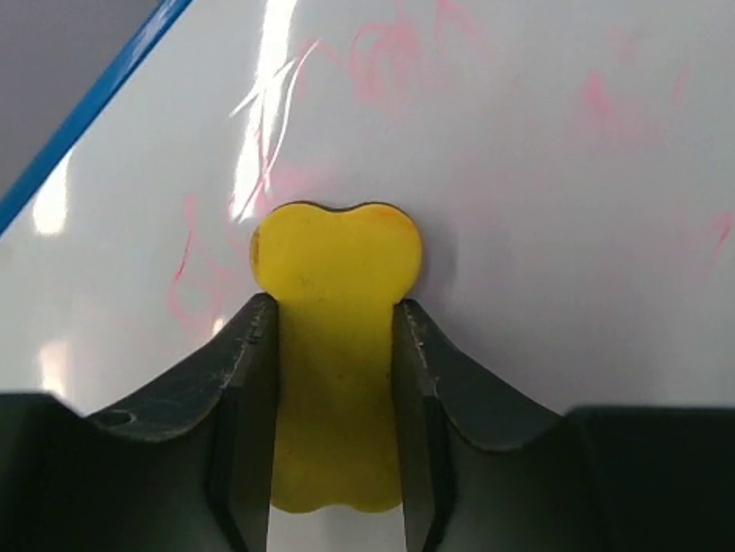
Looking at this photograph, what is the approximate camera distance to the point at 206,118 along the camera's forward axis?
147mm

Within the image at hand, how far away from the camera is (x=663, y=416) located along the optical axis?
0.04m

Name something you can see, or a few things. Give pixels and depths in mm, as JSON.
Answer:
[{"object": "yellow eraser", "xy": [333, 259], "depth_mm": 133}]

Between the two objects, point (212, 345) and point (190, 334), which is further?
point (190, 334)

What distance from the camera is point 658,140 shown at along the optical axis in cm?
14.7

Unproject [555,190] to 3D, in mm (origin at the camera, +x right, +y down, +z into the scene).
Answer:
(45, -21, 148)

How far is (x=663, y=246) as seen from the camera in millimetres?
149

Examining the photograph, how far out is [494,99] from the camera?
14.5 centimetres

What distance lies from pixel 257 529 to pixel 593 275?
97mm

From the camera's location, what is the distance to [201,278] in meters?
0.15

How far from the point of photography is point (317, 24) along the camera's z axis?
0.466 ft

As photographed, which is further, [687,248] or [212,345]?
[687,248]

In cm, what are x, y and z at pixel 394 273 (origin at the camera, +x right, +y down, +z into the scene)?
(0.6, -0.1, 13.4)

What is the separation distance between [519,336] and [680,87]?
7.1cm

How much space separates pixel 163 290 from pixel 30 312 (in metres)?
0.04

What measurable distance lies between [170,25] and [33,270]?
71 mm

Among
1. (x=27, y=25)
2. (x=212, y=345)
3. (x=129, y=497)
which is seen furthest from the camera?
(x=27, y=25)

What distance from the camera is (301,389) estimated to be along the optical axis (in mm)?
137
